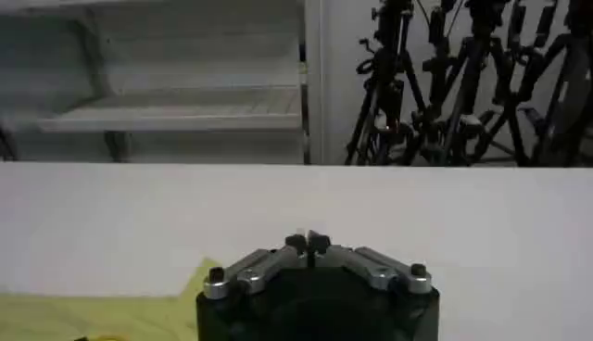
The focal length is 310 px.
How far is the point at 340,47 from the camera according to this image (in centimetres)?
126.5

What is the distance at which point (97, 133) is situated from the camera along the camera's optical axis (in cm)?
130.9

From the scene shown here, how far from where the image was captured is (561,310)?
22.2cm

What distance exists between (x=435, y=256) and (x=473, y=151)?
0.954 meters

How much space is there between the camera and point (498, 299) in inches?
9.15

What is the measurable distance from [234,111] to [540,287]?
88.5cm

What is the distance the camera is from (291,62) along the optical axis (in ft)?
3.850

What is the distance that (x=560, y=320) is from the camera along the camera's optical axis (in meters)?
0.215

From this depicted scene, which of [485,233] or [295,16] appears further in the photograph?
[295,16]

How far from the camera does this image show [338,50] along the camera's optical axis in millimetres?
1270

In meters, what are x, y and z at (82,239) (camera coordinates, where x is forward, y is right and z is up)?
(0.326, -0.233, -0.068)

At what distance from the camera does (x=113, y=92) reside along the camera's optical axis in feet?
4.330

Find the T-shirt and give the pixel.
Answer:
[102, 310]

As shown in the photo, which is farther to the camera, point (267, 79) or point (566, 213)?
point (267, 79)

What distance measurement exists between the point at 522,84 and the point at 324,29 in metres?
0.751

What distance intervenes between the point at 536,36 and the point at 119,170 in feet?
4.207

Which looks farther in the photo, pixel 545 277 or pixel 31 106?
pixel 31 106

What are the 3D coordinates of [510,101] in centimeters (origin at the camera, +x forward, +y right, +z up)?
(100.4, 69.4, 24.7)
